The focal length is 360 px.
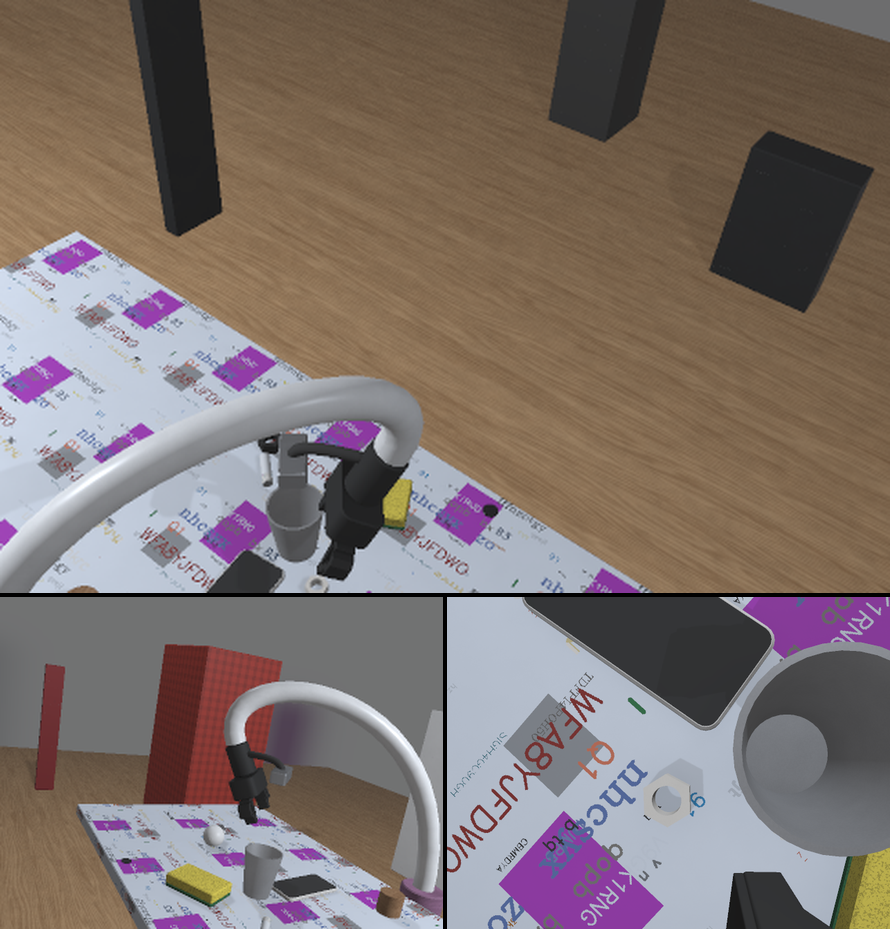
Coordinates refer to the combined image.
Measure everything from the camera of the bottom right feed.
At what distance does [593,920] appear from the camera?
0.218 metres

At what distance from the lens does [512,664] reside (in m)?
0.222

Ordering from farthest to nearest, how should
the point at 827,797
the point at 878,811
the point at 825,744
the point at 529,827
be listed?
the point at 529,827 → the point at 825,744 → the point at 827,797 → the point at 878,811

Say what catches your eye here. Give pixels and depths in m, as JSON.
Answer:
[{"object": "phone", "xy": [668, 646], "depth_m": 0.204}, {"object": "cup", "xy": [820, 749], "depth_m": 0.200}, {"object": "nut", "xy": [658, 812], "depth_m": 0.201}]

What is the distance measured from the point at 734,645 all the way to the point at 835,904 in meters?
0.156

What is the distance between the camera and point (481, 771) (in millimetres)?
224

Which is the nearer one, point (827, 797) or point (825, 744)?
point (827, 797)

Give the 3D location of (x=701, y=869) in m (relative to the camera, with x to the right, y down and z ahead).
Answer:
(0.019, 0.063, 0.211)

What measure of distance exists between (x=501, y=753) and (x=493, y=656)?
61mm

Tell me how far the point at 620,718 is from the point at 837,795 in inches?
4.93

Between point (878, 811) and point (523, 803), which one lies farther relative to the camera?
point (523, 803)

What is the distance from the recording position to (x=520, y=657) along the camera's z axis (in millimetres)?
222

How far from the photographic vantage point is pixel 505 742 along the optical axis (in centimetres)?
22.3

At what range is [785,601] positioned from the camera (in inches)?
8.11

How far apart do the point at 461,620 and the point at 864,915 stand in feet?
0.934

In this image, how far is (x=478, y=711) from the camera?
0.224m

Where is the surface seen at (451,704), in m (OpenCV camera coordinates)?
(-0.136, -0.037, 0.226)

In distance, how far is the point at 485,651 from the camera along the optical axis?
22.4 cm
